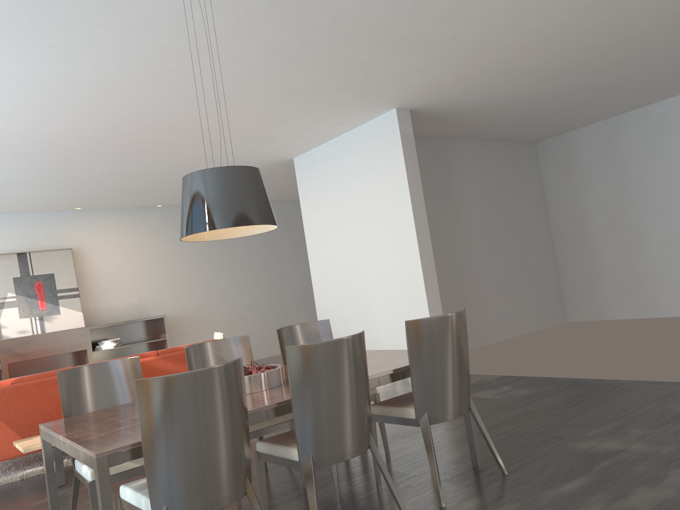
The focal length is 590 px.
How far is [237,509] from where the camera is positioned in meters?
3.38

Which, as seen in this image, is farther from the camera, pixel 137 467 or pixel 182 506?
pixel 137 467

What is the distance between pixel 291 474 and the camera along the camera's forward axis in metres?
3.97

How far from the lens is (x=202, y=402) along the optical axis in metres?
2.34

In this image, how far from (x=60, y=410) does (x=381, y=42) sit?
4.20 meters

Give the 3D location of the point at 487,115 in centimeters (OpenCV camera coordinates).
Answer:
(196, -179, 784)

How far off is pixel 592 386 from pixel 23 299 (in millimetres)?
8187

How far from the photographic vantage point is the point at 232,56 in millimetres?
4701

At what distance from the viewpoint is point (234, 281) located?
11.6 m

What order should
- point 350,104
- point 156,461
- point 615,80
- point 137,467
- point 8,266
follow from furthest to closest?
point 8,266, point 615,80, point 350,104, point 137,467, point 156,461

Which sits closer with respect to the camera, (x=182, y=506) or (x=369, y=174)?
(x=182, y=506)

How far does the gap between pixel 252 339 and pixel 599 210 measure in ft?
22.2

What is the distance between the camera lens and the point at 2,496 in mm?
4535

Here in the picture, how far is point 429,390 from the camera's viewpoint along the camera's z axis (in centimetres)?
319

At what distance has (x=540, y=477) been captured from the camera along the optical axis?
127 inches

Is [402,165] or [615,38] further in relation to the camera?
[402,165]

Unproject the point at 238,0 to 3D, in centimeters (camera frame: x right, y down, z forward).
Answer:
(-67, -163, 385)

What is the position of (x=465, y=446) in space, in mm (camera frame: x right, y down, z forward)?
(850, 1336, 3999)

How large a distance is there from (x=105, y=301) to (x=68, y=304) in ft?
2.41

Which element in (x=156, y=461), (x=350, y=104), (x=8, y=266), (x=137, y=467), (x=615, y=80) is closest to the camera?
(x=156, y=461)

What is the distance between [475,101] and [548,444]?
4497 mm

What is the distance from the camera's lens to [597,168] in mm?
9424

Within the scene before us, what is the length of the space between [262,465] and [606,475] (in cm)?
181
